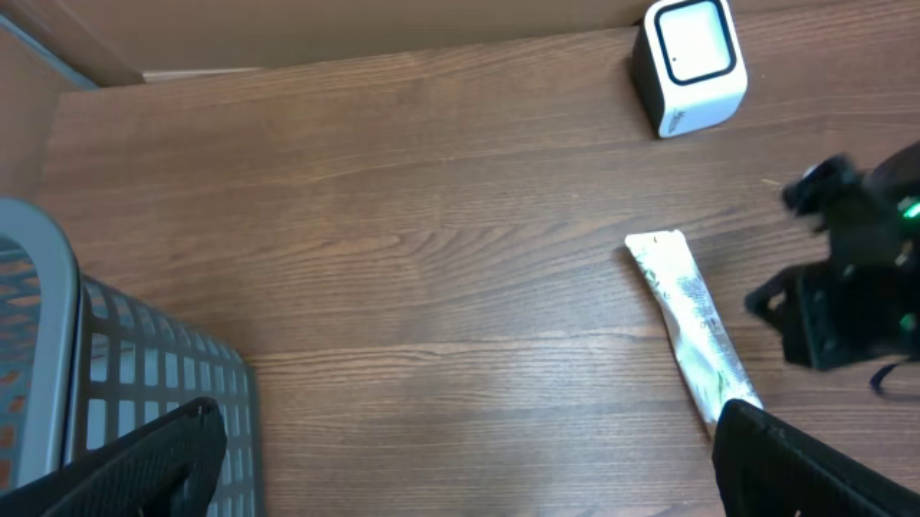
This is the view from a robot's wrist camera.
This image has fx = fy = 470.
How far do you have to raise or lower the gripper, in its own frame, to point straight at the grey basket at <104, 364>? 0.100 m down
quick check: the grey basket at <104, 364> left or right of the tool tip left
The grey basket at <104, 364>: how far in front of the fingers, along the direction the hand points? ~0.143 m
